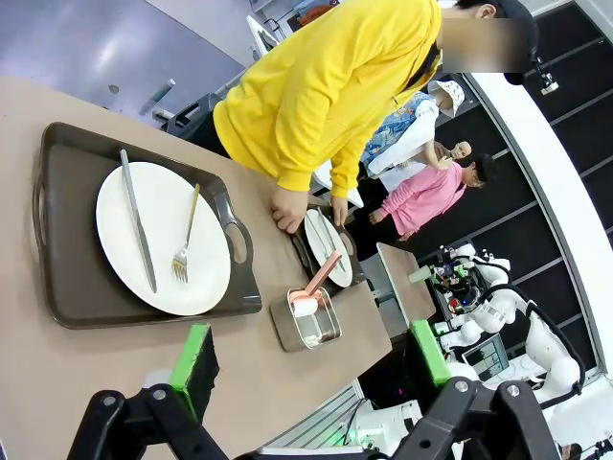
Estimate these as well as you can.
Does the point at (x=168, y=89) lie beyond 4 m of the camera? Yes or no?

No

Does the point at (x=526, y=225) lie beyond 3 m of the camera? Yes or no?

Yes

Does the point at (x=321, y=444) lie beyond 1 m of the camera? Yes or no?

No

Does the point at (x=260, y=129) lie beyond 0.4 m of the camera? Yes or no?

Yes

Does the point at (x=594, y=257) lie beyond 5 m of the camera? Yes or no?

No

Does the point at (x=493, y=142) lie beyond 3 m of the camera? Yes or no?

Yes

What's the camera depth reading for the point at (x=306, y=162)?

0.78 m

